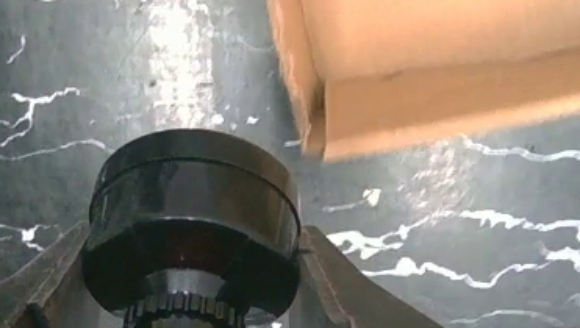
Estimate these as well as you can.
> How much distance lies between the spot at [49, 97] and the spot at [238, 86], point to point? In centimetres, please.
7.6 cm.
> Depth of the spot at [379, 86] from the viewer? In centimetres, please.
23.4 cm.
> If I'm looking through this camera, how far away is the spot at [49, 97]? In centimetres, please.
26.1 cm.
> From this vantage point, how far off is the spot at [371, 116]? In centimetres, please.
20.6 cm.
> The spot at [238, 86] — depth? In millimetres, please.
255 mm.
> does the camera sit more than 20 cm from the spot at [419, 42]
Yes.
